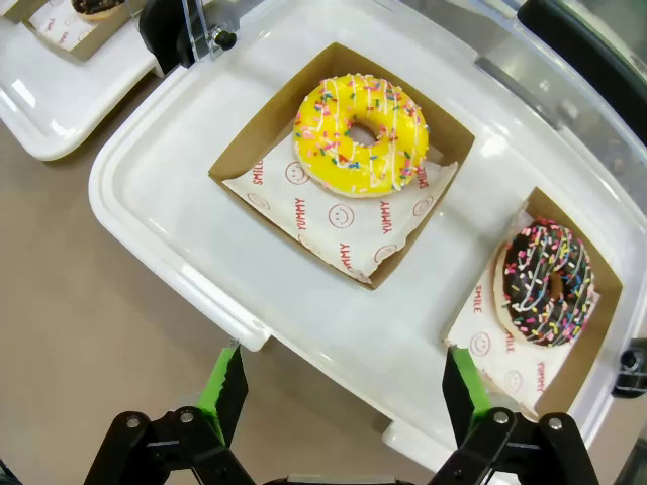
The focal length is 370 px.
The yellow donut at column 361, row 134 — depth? The picture puts the yellow donut at column 361, row 134 at a depth of 256mm.
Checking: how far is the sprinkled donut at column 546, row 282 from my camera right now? Looking through the camera, the sprinkled donut at column 546, row 282 is about 225mm away.
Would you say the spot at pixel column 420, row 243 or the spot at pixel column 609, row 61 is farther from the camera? Between the spot at pixel column 609, row 61 and the spot at pixel column 420, row 243, the one that lies farther from the camera is the spot at pixel column 420, row 243.
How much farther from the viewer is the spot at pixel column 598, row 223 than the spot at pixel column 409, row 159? From the viewpoint, the spot at pixel column 598, row 223 is farther than the spot at pixel column 409, row 159 by approximately 49mm.
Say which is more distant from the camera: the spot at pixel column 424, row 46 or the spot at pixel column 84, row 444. Of the spot at pixel column 424, row 46 and the spot at pixel column 84, row 444, the one with the larger depth is the spot at pixel column 424, row 46.
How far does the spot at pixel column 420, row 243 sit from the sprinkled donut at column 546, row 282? The direct distance between the sprinkled donut at column 546, row 282 and the spot at pixel column 420, row 243 works out to 97mm.
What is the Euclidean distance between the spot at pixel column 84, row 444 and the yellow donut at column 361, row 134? A straight line from the spot at pixel column 84, row 444 to the yellow donut at column 361, row 134 would be 320mm long.
